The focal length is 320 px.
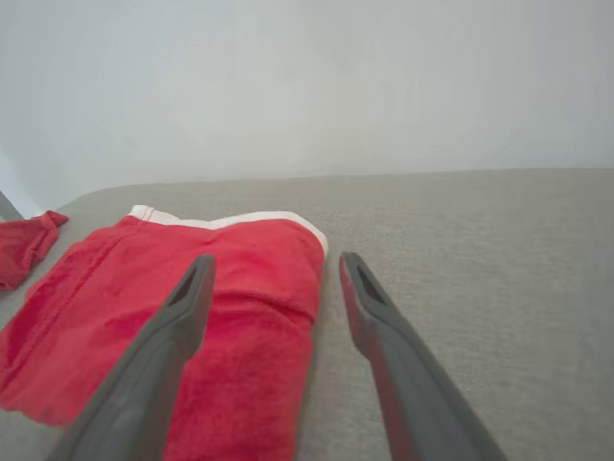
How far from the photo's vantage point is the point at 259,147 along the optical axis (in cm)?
57.1

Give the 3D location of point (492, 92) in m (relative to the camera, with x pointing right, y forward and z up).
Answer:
(0.238, 0.423, 0.177)

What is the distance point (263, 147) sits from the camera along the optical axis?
22.43 inches

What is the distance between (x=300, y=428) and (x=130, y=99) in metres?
0.678

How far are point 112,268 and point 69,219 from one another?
0.338 metres

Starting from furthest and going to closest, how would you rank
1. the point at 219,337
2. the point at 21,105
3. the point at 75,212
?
the point at 21,105 > the point at 75,212 > the point at 219,337

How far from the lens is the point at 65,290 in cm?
17.1

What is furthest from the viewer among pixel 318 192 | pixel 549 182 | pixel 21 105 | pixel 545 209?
pixel 21 105

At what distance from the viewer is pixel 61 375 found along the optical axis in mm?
129

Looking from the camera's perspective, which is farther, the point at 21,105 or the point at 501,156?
the point at 21,105

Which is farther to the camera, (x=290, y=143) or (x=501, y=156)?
(x=290, y=143)

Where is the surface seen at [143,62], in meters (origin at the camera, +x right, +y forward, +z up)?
(-0.293, 0.560, 0.302)

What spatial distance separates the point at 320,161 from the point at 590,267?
0.414 metres

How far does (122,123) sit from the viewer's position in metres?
0.645

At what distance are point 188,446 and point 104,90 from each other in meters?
0.720

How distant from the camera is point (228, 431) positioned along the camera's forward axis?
0.387 ft

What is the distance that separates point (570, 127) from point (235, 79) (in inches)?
18.84

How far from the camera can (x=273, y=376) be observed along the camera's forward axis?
0.446 ft

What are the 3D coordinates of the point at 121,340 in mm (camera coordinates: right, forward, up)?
(-87, 138, -51)

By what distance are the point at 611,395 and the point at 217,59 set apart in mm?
588

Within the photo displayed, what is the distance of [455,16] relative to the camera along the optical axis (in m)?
0.397

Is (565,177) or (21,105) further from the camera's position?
(21,105)

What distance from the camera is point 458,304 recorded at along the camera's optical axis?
184 millimetres
